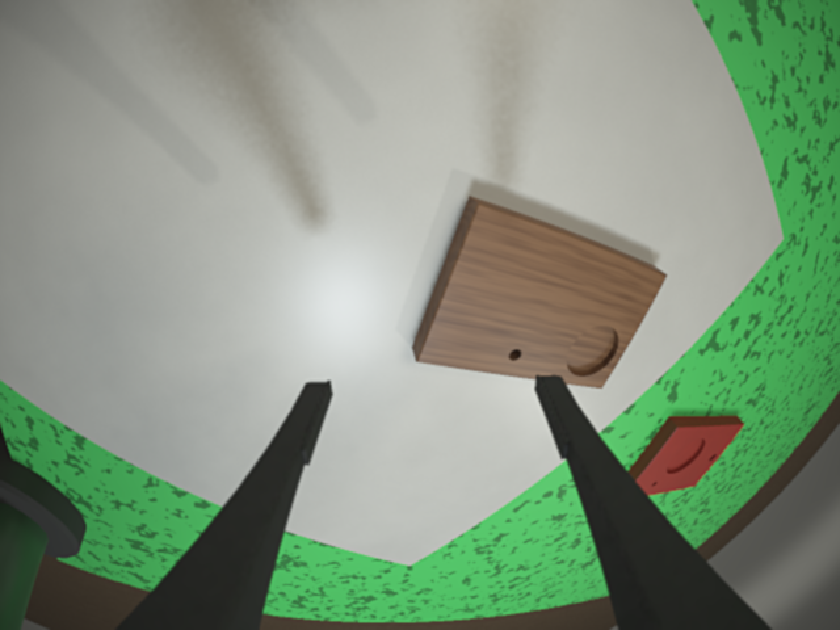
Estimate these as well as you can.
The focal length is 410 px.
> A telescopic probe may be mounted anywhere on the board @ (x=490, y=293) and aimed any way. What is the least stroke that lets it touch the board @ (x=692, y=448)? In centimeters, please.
8.8
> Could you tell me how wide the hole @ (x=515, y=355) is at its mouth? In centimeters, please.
0.5
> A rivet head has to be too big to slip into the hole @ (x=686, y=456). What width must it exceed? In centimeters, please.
3.5
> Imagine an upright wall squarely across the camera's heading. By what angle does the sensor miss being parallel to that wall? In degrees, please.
58
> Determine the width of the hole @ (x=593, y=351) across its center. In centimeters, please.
2.6
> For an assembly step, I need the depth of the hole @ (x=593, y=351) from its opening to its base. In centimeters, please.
0.4
